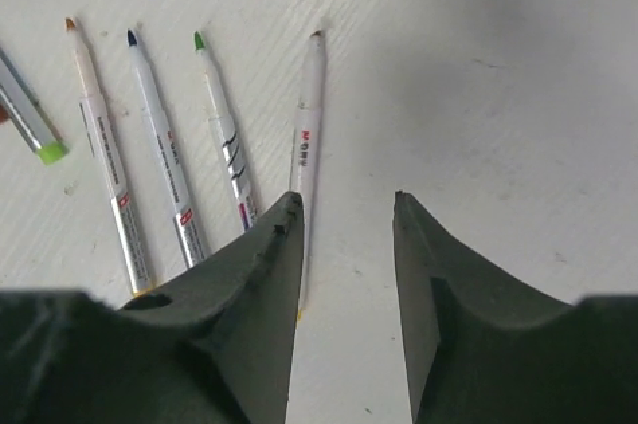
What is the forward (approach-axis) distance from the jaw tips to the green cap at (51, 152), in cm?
6.3 cm
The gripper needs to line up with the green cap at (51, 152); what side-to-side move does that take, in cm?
13.4 cm to the left
